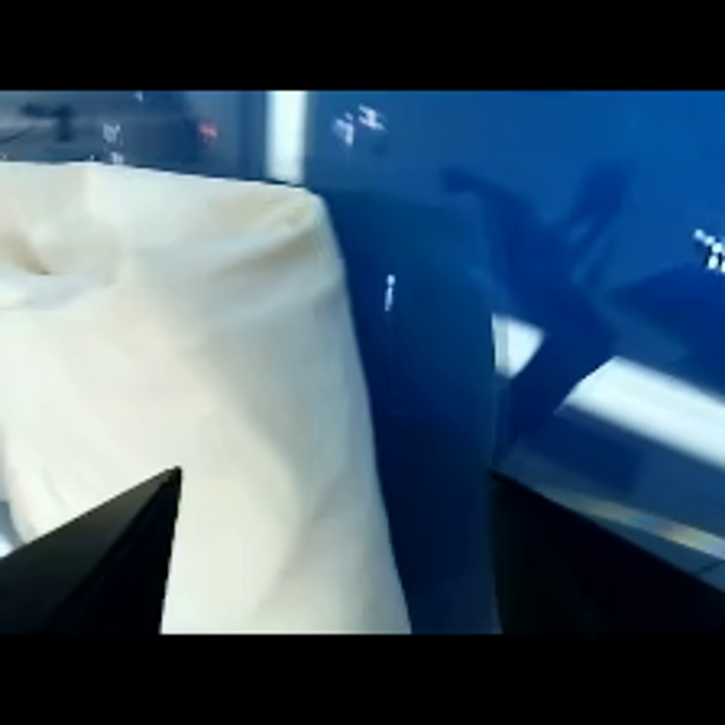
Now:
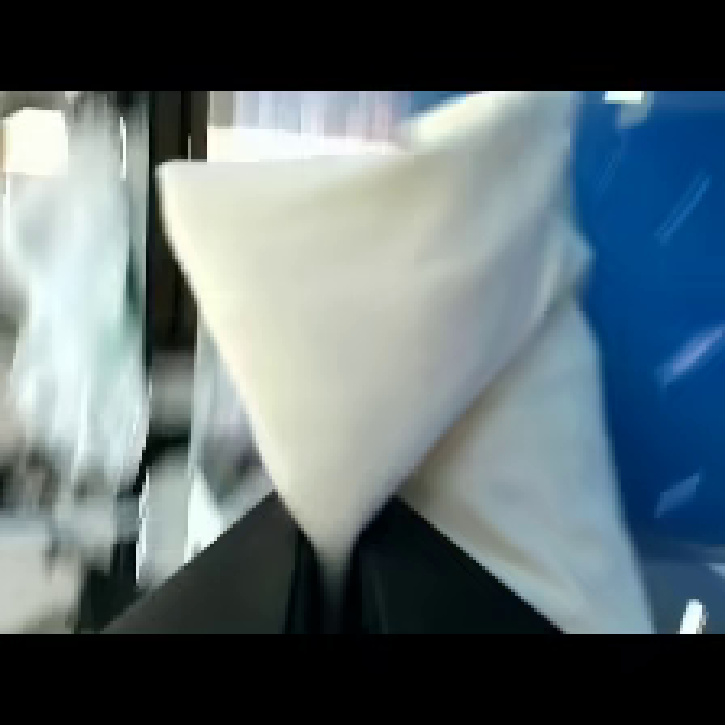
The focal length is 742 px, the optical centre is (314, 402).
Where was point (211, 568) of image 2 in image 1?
on the gripper
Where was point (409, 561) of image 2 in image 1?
on the gripper
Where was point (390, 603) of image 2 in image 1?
on the gripper
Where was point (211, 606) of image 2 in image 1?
on the gripper
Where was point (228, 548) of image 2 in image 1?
on the gripper
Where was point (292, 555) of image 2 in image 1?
on the gripper
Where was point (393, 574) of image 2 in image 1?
on the gripper
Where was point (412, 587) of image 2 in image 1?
on the gripper
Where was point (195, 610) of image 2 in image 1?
on the gripper
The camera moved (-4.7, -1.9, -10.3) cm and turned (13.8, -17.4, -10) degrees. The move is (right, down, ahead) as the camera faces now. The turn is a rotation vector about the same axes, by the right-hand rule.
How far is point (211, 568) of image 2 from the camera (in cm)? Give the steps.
In image 1: it moves with the camera, so can't triangulate
Depth by eye ≈ 11.6 cm
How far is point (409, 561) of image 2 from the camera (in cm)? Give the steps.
In image 1: it moves with the camera, so can't triangulate
Depth by eye ≈ 11.9 cm
